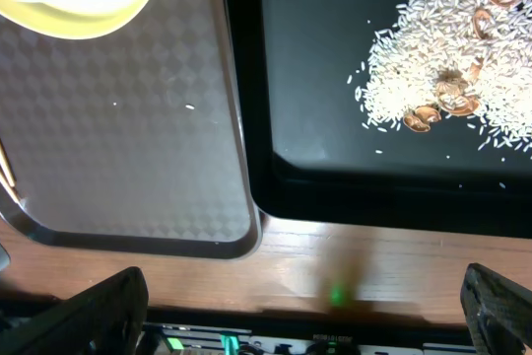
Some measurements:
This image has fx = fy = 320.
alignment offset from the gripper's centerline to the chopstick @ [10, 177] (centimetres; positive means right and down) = [-31, 7]
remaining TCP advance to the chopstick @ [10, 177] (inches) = 9
